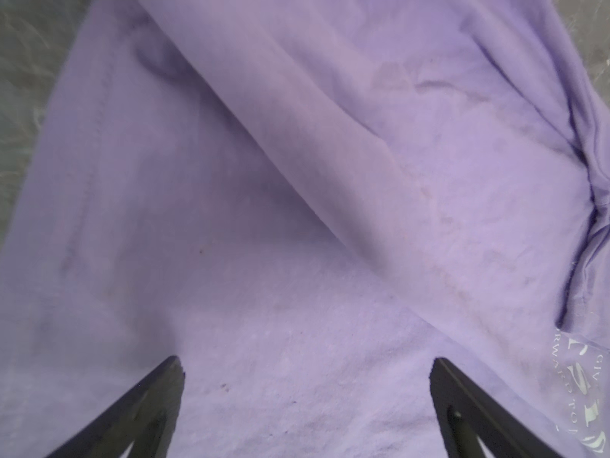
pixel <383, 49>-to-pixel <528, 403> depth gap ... 9 cm.
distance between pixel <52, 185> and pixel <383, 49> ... 15 cm.
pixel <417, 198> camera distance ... 14 cm.
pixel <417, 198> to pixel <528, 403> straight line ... 20 cm.
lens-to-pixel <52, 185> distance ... 9 cm.
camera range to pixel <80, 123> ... 9 cm.
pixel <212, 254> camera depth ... 11 cm.
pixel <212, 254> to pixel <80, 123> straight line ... 6 cm.
